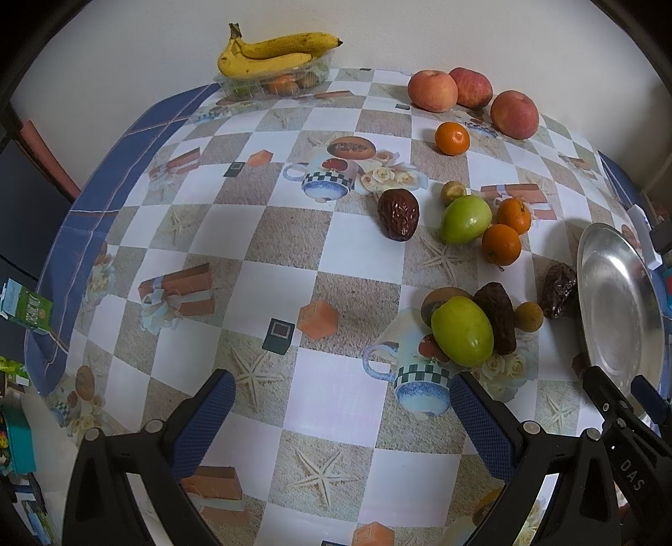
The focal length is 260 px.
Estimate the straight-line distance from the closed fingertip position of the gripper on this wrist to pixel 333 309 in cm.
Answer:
6.9

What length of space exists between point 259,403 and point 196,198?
231 mm

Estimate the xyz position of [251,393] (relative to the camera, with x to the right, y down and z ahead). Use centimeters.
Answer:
(-6.6, 7.3, 17.5)

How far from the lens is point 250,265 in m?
0.212

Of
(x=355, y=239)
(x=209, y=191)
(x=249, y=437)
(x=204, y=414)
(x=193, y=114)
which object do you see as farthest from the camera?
(x=193, y=114)

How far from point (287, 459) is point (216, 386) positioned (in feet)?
0.354

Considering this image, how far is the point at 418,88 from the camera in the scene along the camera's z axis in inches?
10.05

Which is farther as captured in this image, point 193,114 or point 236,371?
point 193,114

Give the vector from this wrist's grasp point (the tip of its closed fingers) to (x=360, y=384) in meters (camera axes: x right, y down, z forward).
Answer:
(0.015, 0.028, 0.044)

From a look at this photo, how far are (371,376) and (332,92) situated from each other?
0.405m

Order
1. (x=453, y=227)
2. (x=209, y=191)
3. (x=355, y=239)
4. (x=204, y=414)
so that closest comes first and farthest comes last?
(x=204, y=414), (x=453, y=227), (x=355, y=239), (x=209, y=191)

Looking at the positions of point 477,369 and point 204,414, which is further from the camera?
point 477,369

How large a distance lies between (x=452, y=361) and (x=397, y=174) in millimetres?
187

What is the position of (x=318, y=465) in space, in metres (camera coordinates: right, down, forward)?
(-0.015, 0.121, 0.155)

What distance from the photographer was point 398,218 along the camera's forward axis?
19.5 cm

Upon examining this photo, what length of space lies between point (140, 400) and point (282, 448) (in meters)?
0.146

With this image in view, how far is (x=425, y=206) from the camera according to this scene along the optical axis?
22.5 cm

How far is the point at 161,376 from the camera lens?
0.180m

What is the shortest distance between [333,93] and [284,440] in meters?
0.445

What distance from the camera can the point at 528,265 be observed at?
20.0 centimetres

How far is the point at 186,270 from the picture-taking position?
0.704 feet

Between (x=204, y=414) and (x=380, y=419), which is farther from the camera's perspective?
(x=380, y=419)

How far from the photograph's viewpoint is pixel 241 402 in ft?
0.566

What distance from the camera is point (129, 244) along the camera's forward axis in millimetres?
234

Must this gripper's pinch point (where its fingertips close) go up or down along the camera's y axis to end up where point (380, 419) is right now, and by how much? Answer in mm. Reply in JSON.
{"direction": "down", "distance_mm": 52}

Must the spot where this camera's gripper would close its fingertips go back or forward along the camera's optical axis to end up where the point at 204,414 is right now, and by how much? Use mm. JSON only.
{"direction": "back", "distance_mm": 54}

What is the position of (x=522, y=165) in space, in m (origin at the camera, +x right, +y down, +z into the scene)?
(0.232, -0.166, 0.237)
